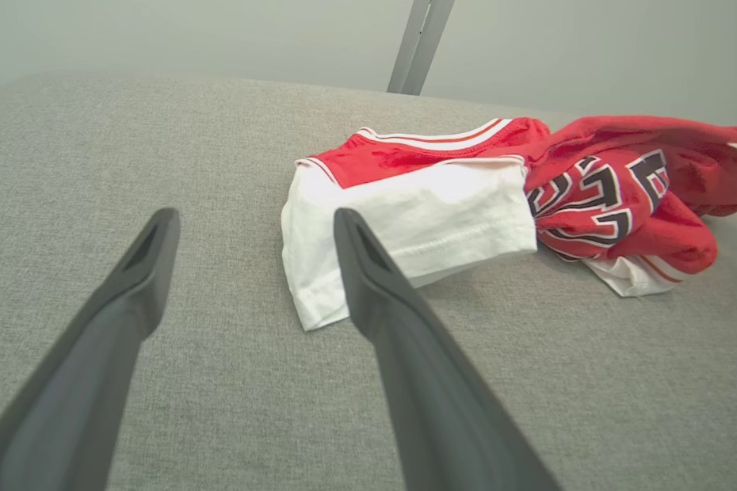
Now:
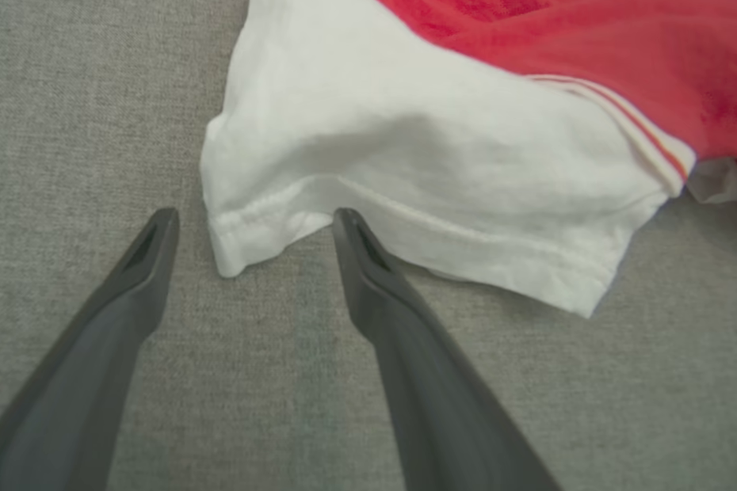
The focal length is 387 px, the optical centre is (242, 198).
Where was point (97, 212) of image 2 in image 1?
[235, 304]
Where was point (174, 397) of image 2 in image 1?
[285, 402]
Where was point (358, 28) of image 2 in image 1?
[362, 208]
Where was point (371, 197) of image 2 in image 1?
hidden
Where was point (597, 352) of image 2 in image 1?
[552, 392]
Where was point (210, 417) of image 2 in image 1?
[305, 415]
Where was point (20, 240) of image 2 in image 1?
[198, 318]
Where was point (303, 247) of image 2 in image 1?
[348, 323]
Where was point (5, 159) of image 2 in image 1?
[187, 278]
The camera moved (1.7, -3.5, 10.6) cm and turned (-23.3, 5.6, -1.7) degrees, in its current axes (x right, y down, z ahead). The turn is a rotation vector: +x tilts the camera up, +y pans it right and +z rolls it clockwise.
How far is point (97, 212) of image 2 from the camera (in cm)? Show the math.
Match in image 1: (235, 304)
Lens distortion: small
Without the rotation = (235, 304) rotated by (23.3, -5.6, 1.7) degrees = (196, 143)
Shift in x = 196 − 97 = 99 px
Pixels from centre = 196 − 242 = -46 px
Depth = (focal length × move right − pixels from centre × move ahead) ÷ shift = (387 × 1.7 − (-46) × 10.6) ÷ 99 = (657.9 − (-487.6)) ÷ 99 = 1145.5 ÷ 99 = 11.6 cm
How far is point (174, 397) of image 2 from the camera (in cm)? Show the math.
Match in image 1: (285, 402)
Lens distortion: small
Without the rotation = (285, 402) rotated by (23.3, -5.6, 1.7) degrees = (241, 228)
Shift in y = 228 − 397 = -169 px
Pixels from centre = 228 − 198 = 30 px
Depth = (focal length × move down − pixels from centre × move ahead) ÷ shift = (387 × (-3.5) − 30 × 10.6) ÷ (-169) = (-1354.5 − 318) ÷ (-169) = -1672.5 ÷ (-169) = 9.9 cm
